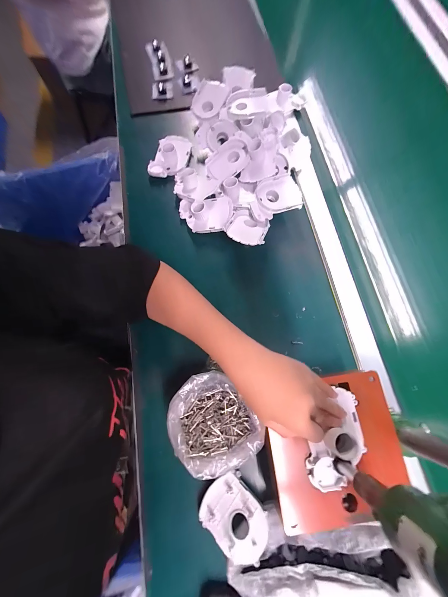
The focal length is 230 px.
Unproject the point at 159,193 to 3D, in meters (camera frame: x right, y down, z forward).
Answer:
(-0.126, -0.205, 0.443)

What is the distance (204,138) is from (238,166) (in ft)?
0.314

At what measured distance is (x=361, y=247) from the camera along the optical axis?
423 millimetres

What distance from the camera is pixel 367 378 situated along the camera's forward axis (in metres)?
0.290

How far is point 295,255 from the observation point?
0.400 metres

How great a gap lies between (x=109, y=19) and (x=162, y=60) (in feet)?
1.212

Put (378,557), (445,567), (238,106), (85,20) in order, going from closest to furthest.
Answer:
(445,567) < (378,557) < (238,106) < (85,20)

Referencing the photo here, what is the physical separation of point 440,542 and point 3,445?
28.6cm

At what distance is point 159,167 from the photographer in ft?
1.446

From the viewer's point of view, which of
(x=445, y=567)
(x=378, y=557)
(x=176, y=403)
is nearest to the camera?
(x=445, y=567)

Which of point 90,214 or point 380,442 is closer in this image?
point 380,442

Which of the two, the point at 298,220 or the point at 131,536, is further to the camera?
the point at 298,220

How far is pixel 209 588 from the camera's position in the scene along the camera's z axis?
0.905 feet

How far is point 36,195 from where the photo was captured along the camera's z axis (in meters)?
0.660

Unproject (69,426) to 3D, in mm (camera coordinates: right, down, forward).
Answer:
(-133, 110, 195)

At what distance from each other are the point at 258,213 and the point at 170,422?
0.339 m

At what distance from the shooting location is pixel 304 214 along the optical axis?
0.405 metres

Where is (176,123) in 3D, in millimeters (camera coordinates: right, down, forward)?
(-108, -402, 521)

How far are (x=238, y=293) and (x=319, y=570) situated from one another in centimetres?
37.0

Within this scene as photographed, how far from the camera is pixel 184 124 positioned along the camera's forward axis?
0.524 m

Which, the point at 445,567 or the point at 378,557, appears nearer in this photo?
the point at 445,567

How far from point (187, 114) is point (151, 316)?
476 millimetres

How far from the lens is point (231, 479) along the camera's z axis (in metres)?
0.303
